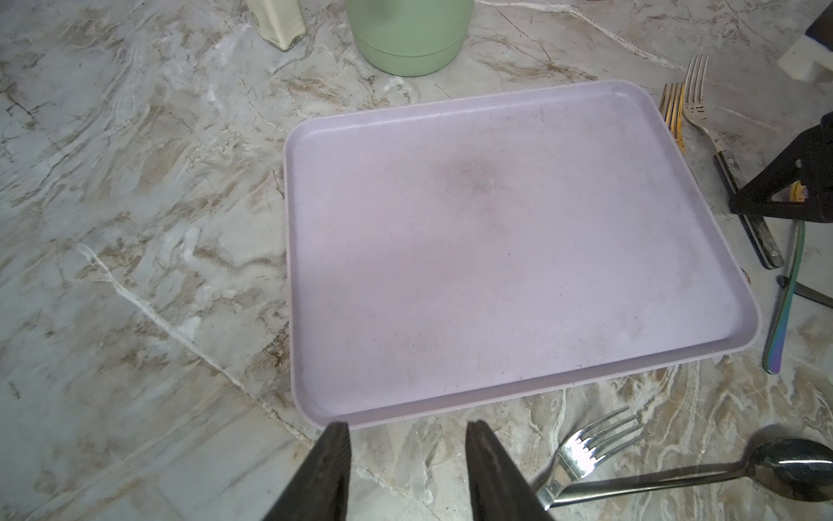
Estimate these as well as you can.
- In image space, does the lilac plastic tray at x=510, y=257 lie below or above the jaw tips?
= above
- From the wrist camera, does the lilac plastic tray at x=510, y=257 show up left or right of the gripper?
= right
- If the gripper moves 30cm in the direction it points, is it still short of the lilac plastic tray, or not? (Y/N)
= N
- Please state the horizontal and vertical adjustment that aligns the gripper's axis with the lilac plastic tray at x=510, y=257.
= 8.7cm to the right; 2.2cm down
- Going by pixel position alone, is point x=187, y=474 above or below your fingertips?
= below
